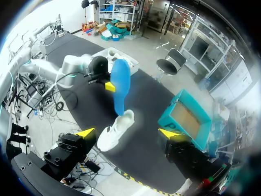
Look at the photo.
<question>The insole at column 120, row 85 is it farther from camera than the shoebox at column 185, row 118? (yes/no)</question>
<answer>no</answer>
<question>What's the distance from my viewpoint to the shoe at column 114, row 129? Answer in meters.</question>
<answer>That's 0.372 meters.</answer>
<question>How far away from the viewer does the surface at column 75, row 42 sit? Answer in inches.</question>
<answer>I'd say 39.3 inches.</answer>
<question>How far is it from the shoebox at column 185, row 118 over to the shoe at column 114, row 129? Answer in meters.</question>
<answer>The distance is about 0.580 meters.</answer>
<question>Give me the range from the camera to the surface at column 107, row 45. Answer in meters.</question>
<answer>I'd say 2.374 meters.</answer>
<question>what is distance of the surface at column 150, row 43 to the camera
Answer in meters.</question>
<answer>Around 2.711 meters.</answer>
